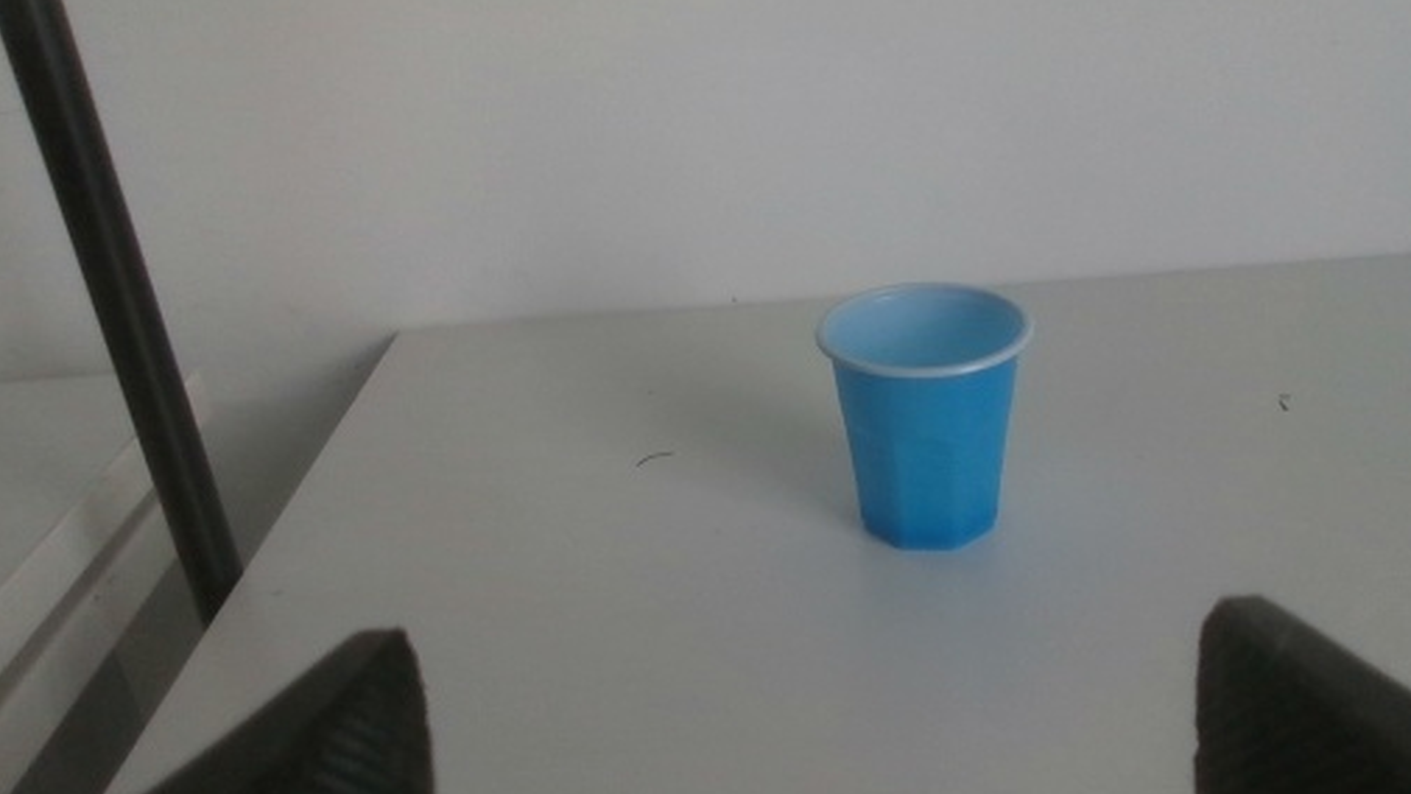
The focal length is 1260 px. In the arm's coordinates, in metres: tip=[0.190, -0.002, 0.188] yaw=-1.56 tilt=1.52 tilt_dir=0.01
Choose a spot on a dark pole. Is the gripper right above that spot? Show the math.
Dark pole: at (96, 241)
Spot straight below the gripper: below the picture
Error right in the picture ≈ -0.218 m
Error up in the picture ≈ 0.287 m
Picture right, in the arm's axes = (cos(yaw), sin(yaw)) = (cos(-1.56), sin(-1.56)) = (0.011, -1.000)
Picture up, in the arm's axes = (-sin(yaw), cos(yaw)) = (1.000, 0.011)
Move = error right * picture right + error up * picture up = -0.218 * (0.011, -1.000) + 0.287 * (1.000, 0.011) = (0.285, 0.221) m
Target = tip + move = (0.190, -0.002) + (0.285, 0.221) = (0.475, 0.219) m
Length of the move = sqrt(0.285^2 + 0.221^2) = 0.361 m
Lined up (within 0.02 m)? 0.361 >= 0.02, so no
